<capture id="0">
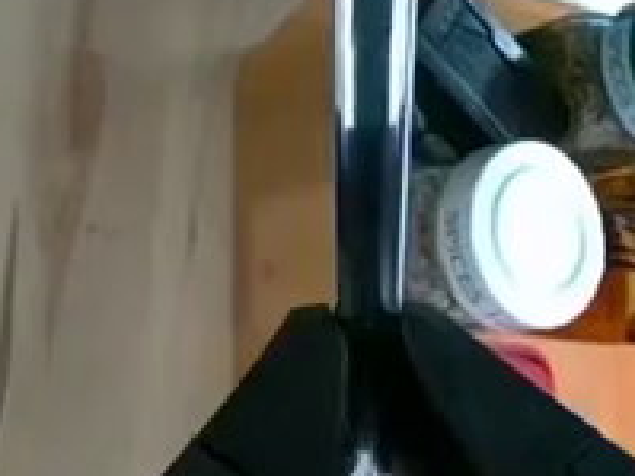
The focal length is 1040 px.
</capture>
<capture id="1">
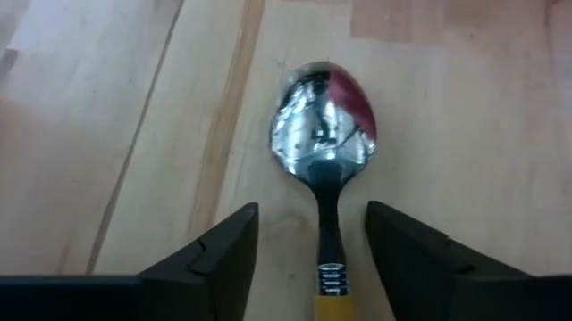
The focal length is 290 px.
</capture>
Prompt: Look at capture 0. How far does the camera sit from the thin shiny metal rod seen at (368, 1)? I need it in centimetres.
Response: 9.3 centimeters

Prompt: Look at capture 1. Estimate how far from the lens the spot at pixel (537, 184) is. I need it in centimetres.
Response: 10.7 centimeters

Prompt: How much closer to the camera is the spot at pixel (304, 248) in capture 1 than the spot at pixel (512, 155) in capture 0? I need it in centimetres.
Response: 13.9 centimeters

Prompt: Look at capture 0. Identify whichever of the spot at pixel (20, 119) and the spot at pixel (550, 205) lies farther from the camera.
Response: The spot at pixel (20, 119)

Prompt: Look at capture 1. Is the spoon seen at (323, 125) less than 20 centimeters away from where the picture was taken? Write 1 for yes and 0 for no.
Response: 1

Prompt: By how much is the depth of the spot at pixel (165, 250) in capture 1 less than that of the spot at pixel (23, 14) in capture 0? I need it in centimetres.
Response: 18.6 centimeters

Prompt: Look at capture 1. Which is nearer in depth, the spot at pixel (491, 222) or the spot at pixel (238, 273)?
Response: The spot at pixel (238, 273)

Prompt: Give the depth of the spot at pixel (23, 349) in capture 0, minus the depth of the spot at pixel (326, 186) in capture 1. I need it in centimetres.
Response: 18.3 centimeters

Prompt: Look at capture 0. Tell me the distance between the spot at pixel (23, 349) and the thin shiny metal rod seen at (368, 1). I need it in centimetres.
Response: 21.7 centimeters

